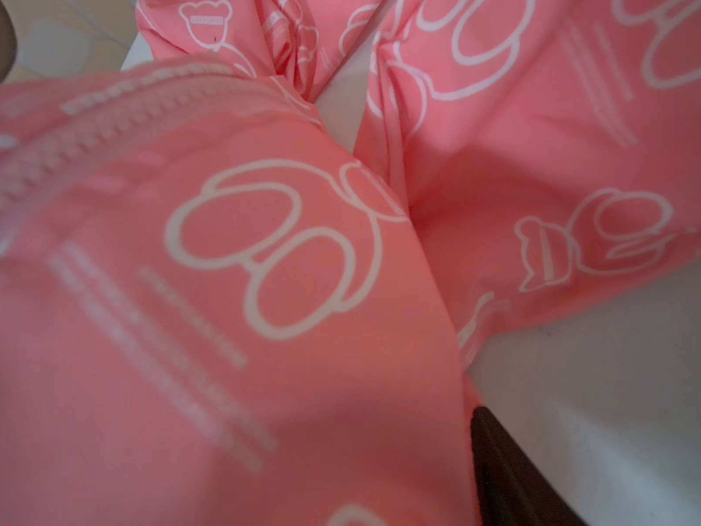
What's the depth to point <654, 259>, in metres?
0.098
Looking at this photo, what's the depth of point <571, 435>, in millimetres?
106
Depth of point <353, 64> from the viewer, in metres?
0.177
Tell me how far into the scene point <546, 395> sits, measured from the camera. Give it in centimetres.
11.2
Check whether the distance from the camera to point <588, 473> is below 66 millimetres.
no
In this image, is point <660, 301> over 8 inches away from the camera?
no
